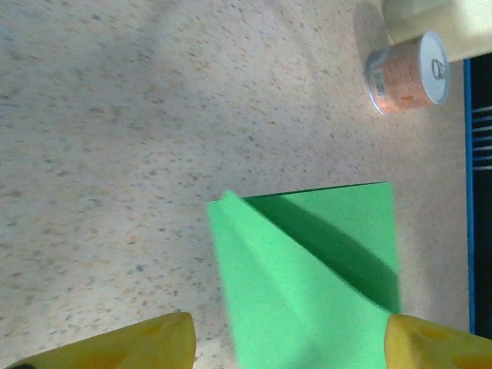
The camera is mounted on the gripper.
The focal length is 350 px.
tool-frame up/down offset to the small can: 34 mm up
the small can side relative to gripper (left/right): Right
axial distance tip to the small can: 309 mm
